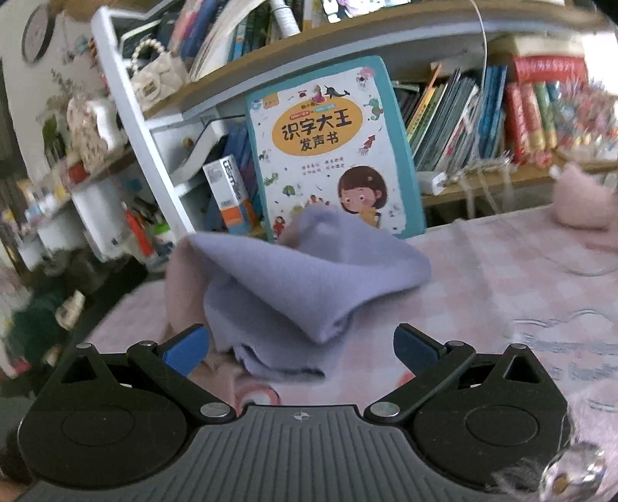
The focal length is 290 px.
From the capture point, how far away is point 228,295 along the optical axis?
12.95 inches

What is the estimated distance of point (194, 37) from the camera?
0.39m

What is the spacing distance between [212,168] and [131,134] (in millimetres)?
177

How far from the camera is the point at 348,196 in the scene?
1.338 ft

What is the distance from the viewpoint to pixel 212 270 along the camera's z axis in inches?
13.24

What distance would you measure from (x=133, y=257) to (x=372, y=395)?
2.144 feet

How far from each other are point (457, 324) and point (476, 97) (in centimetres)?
38.0

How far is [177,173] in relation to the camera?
0.50 metres

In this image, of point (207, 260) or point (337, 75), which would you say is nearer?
point (207, 260)

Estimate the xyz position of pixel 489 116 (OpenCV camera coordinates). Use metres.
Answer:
(0.320, -0.238, 0.365)

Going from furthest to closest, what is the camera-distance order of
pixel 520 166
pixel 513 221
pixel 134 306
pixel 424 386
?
pixel 134 306, pixel 520 166, pixel 513 221, pixel 424 386

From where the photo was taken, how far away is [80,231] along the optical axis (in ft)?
3.13

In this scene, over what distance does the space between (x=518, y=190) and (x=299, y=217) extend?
1.158 ft

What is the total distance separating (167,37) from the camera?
0.38m

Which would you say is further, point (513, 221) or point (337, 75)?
point (337, 75)

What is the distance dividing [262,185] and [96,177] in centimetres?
55.2

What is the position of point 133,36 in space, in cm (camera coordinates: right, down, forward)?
(-30.7, -40.9, 34.4)

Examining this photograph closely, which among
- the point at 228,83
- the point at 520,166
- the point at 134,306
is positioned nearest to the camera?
the point at 520,166

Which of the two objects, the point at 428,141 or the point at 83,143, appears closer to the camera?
the point at 428,141

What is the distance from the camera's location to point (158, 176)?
46.5 centimetres

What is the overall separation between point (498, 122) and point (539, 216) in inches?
7.10

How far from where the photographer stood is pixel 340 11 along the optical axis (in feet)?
1.02

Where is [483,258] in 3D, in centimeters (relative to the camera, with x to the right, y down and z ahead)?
(21.4, 0.0, 28.8)
